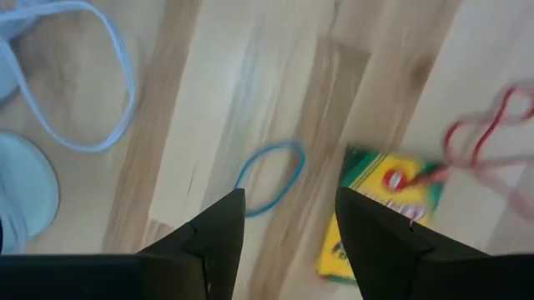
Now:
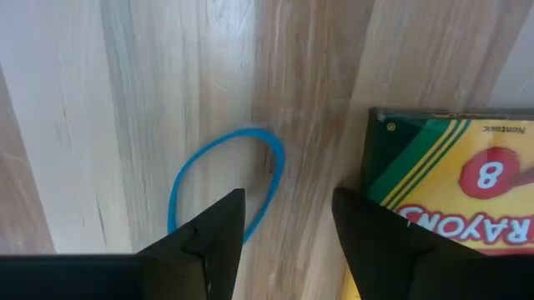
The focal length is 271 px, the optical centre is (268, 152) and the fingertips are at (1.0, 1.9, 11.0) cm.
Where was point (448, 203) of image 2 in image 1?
[377, 193]
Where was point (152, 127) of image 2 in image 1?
[242, 133]
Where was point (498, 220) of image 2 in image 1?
[399, 204]
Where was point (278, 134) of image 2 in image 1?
[303, 150]
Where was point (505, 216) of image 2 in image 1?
[402, 203]
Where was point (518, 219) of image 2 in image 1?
[407, 205]
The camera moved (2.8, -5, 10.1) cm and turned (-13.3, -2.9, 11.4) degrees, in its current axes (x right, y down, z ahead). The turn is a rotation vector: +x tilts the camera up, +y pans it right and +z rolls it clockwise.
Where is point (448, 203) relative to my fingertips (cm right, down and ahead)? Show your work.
Match in image 1: (377, 193)
Lens distortion: small
Without the rotation = (377, 193) rotated by (13.3, 2.9, -11.4) degrees = (393, 106)
Disparity in y = 106 - 203 = -97 px
Pixels from centre = 106 - 152 = -46 px
Depth = (focal length * move down - pixels from centre * move ahead) / disparity = (271 * (-5) - (-46) * 10.1) / (-97) = (-1355 - (-464.6)) / (-97) = -890.4 / (-97) = 9.2 cm
Right of the camera = (x - centre x) * depth / focal length = (448 - 268) * 9.2 / 271 = 6.1 cm
Down from the camera = (y - centre y) * depth / focal length = (203 - 152) * 9.2 / 271 = 1.7 cm
From the fingertips = (right, down, depth) - fingertips = (6.1, 1.7, 9.2) - (1.0, 1.9, 11.0) = (5.1, -0.2, -1.8) cm
Between the fingers? no
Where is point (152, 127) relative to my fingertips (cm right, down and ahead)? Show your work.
Match in image 1: (242, 133)
Lens distortion: small
Without the rotation = (242, 133) rotated by (13.3, 2.9, -11.4) degrees = (245, 73)
Disparity in x = 245 - 152 = 93 px
Pixels from centre = 245 - 268 = -23 px
Depth = (focal length * move right - pixels from centre * move ahead) / disparity = (271 * 2.8 - (-23) * 10.1) / 93 = (758.8 - (-232.3)) / 93 = 991.1 / 93 = 10.7 cm
Right of the camera = (x - centre x) * depth / focal length = (152 - 268) * 10.7 / 271 = -4.6 cm
Down from the camera = (y - centre y) * depth / focal length = (127 - 152) * 10.7 / 271 = -1.0 cm
From the fingertips = (right, down, depth) - fingertips = (-4.6, -1.0, 10.7) - (1.0, 1.9, 11.0) = (-5.6, -2.9, -0.3) cm
Between the fingers? no
